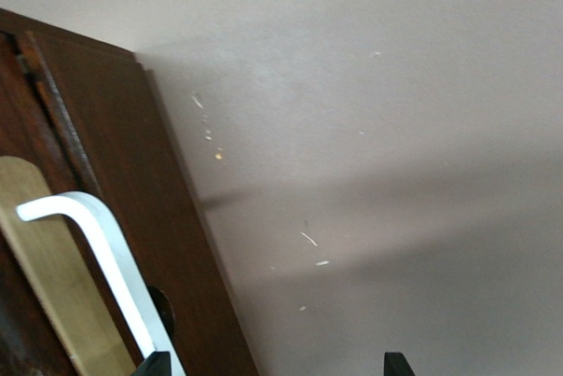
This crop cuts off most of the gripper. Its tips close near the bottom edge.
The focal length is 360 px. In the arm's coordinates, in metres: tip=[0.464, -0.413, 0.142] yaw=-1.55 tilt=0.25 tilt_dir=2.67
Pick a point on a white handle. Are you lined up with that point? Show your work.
White handle: at (96, 220)
Spot straight below the gripper: (310, 242)
Gap right in the picture ~ -0.075 m
Gap up in the picture ~ 0.066 m
Picture right, in the arm's axes = (cos(yaw), sin(yaw)) = (cos(-1.55), sin(-1.55)) = (0.021, -1.000)
Picture up, in the arm's axes = (-sin(yaw), cos(yaw)) = (1.000, 0.021)
Move = gap right * picture right + gap up * picture up = -0.075 * (0.021, -1.000) + 0.066 * (1.000, 0.021) = (0.064, 0.076) m
New position = tip + move = (0.464, -0.413) + (0.064, 0.076) = (0.528, -0.337) m
Distance to move = sqrt(0.064**2 + 0.076**2) = 0.099 m
Lined up (within 0.02 m)? 0.099 >= 0.02, so no
